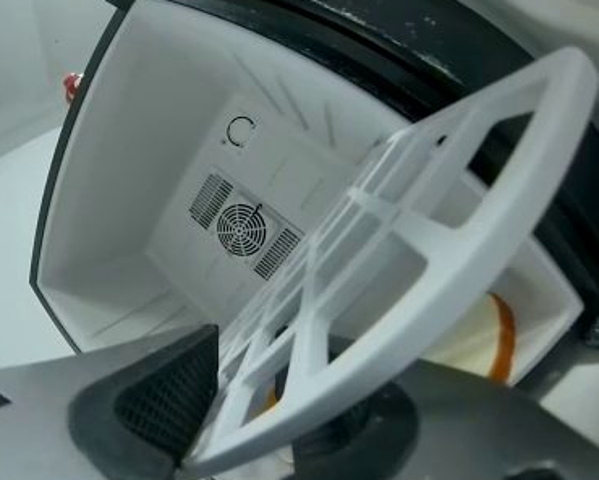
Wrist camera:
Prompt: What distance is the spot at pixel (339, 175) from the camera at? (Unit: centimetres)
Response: That's 32.4 centimetres.

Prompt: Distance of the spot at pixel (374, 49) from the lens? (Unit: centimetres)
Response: It's 7.8 centimetres away.

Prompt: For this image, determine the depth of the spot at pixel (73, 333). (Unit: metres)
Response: Somewhere near 0.219 metres.

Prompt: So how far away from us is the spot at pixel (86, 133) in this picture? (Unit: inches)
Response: The depth is 6.5 inches.

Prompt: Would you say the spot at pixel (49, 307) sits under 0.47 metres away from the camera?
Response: yes

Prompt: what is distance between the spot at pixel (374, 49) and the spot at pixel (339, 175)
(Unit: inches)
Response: Estimated: 9.8 inches.

